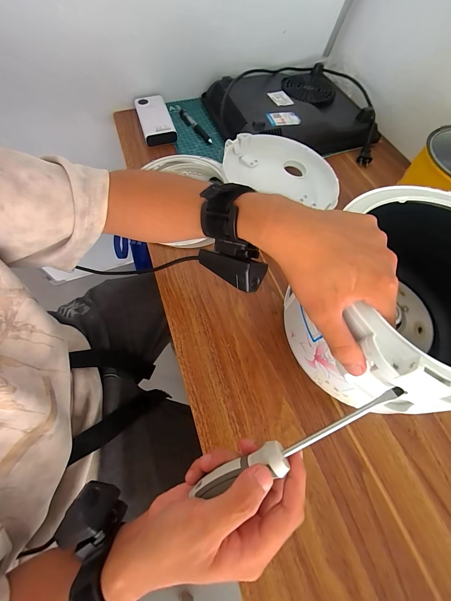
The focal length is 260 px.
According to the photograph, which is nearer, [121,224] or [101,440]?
[121,224]

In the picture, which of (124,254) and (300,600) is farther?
(124,254)

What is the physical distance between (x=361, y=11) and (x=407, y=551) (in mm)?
928

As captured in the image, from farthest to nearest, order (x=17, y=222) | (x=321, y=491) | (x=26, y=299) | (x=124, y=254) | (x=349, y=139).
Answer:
(x=124, y=254)
(x=349, y=139)
(x=321, y=491)
(x=26, y=299)
(x=17, y=222)

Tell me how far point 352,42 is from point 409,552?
36.97 inches

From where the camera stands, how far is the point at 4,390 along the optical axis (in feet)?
0.778

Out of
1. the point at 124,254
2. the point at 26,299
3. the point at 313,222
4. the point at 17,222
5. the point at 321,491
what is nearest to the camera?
the point at 313,222

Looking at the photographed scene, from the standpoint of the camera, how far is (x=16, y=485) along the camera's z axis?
0.296m

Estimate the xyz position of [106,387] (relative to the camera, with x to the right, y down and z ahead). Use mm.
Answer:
(-199, 140, 437)

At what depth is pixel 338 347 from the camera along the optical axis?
0.677 feet

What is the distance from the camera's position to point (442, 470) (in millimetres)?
334

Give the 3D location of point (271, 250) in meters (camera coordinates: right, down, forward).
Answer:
(0.036, -0.041, 0.206)

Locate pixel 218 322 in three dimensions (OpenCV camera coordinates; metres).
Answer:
(-0.012, 0.028, 0.379)

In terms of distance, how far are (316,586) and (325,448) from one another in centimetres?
11.6

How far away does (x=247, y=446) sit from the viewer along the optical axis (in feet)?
0.758

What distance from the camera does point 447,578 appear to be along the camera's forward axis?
29.6cm

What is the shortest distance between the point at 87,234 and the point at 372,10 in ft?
2.583

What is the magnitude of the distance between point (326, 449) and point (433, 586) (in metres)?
0.142

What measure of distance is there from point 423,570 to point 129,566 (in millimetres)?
289

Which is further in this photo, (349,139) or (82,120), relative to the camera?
(82,120)

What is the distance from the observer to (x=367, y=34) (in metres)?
0.589

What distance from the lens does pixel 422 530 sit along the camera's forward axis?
0.307 metres

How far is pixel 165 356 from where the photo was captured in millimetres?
1071
